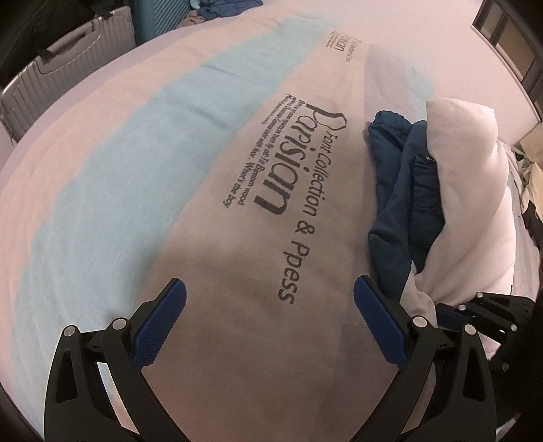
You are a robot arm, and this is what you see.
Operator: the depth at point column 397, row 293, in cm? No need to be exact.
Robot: 14
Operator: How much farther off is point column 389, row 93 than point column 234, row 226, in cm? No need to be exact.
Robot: 22
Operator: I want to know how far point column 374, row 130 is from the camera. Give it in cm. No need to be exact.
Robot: 25
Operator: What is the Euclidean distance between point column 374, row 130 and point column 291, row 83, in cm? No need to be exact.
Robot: 15
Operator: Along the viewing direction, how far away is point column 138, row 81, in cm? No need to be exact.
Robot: 22
